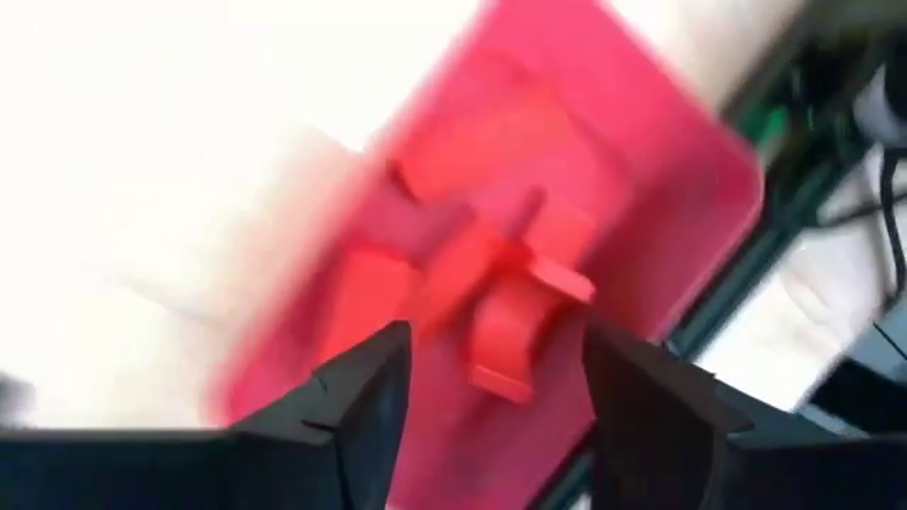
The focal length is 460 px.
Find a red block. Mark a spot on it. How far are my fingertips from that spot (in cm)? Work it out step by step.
Where the fingertips would meet: pixel (500, 335), depth ≈ 10.9 cm
Red block: pixel (499, 133), depth ≈ 20.5 cm
Ahead = object depth - fingertip depth = 20.5 - 10.9 = 9.6 cm
Right of the fingertips ≈ 0.9 cm
Down from the fingertips ≈ -7.4 cm
Total distance = √(ahead² + right² + down²) = √(9.6² + 0.9² + (-7.4)²) = 12.2 cm
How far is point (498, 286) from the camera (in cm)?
19.9
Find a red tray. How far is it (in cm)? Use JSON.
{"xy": [690, 167], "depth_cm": 18.3}
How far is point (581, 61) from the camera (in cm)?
17.4
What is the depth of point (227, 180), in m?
0.191
